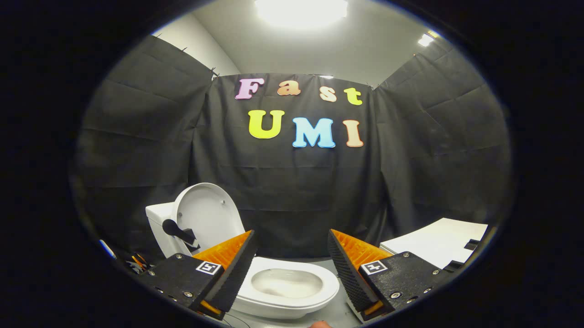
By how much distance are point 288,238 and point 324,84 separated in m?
1.79

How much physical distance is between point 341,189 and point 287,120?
0.83 metres

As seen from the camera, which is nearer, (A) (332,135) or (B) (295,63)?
(A) (332,135)

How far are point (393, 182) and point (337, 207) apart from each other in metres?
0.50

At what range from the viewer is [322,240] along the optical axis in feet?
3.62

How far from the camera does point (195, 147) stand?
3.468 feet

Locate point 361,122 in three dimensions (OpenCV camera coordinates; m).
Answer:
(0.615, -0.528, 1.275)

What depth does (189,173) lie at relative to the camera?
1.03m

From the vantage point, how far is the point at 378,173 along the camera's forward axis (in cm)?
113.3

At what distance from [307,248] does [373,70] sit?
3355 mm

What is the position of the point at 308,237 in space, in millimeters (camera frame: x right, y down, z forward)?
(91, 622, 1097)

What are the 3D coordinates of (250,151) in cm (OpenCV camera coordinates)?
(-38.0, -17.7, 117.8)

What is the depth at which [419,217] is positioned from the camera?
663 millimetres

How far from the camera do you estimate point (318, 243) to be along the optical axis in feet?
3.60

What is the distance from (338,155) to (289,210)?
65.2cm

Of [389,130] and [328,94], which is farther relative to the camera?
[328,94]

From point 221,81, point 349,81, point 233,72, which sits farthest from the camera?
point 233,72

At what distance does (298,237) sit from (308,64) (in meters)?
3.12

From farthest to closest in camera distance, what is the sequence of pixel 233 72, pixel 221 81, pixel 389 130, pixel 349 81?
pixel 233 72 > pixel 349 81 > pixel 221 81 > pixel 389 130

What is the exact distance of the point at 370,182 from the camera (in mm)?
1163

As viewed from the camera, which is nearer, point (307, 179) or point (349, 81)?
point (307, 179)

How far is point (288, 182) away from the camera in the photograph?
3.781 ft

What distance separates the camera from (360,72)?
2.06m
